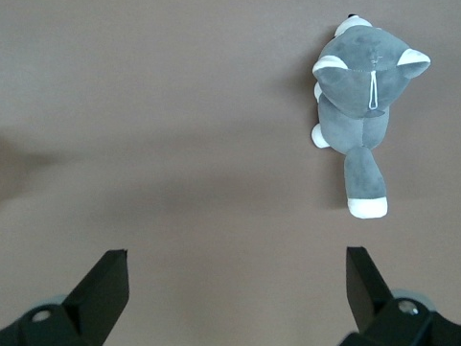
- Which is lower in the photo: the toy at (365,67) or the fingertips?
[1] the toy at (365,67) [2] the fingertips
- 2
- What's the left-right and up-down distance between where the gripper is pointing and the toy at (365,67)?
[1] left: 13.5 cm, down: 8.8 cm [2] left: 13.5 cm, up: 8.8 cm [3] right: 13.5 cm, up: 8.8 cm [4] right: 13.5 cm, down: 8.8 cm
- 3
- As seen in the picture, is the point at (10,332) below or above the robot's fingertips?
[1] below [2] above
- 1
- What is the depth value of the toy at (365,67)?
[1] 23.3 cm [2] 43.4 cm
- 2
